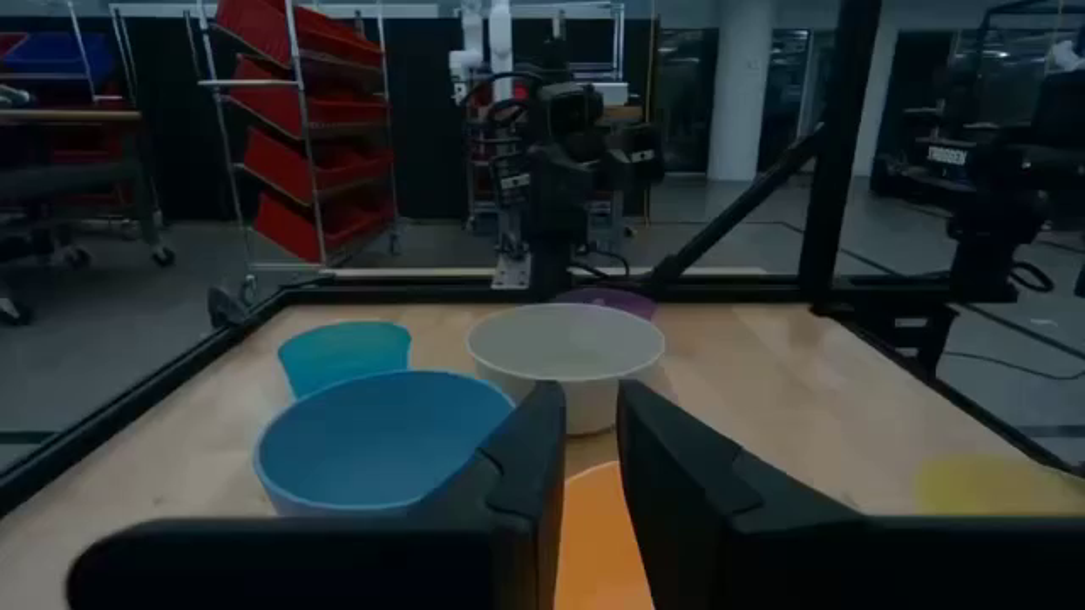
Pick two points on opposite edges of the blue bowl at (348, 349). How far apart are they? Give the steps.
Physical span ≈ 11.5 cm
Edges: (284, 369), (410, 335)
Apparent span = sqrt((410 - 284)^2 + (369 - 335)^2) = 131 px
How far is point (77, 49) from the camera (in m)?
3.73
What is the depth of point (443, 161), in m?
4.44
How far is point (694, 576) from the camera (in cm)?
6.9
